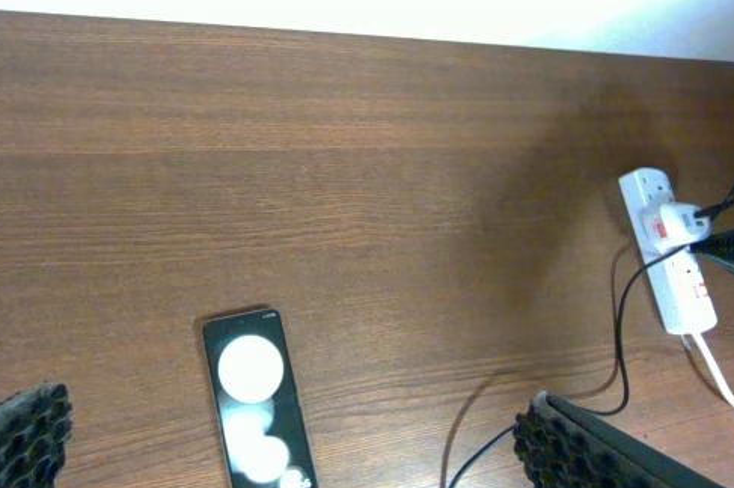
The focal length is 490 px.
the phone from gripper fingertips:
0.338 m.
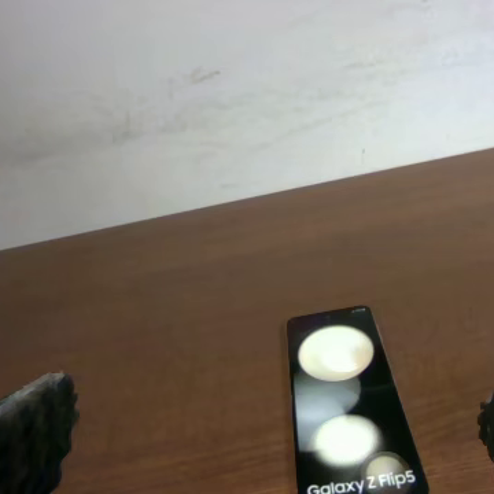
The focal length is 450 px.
the phone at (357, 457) from gripper fingertips:
0.191 m.
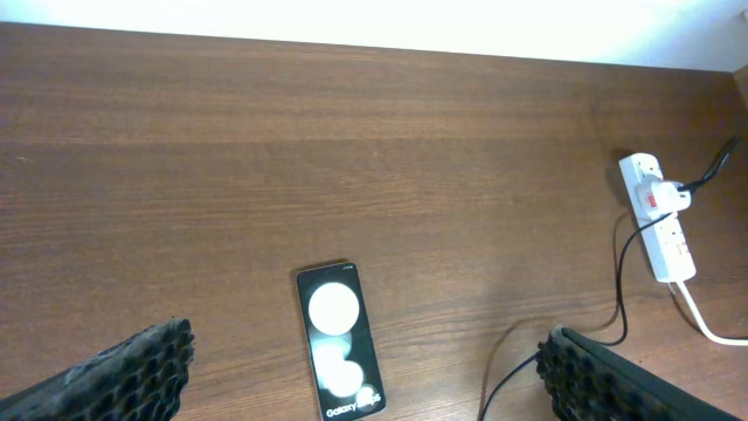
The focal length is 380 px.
the phone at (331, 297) from gripper fingertips:
0.341 m.
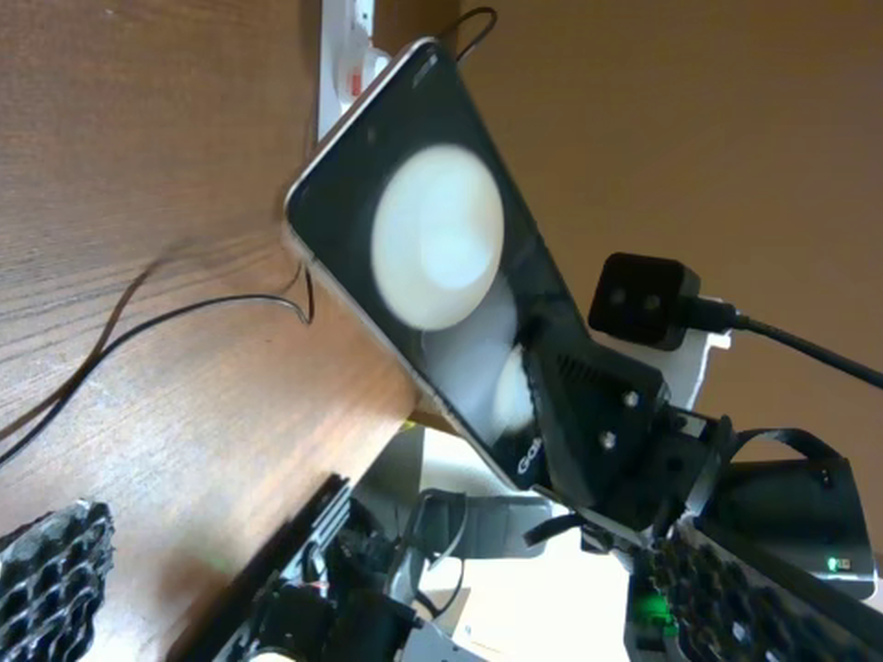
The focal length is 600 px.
the phone from gripper fingertips:
0.100 m.
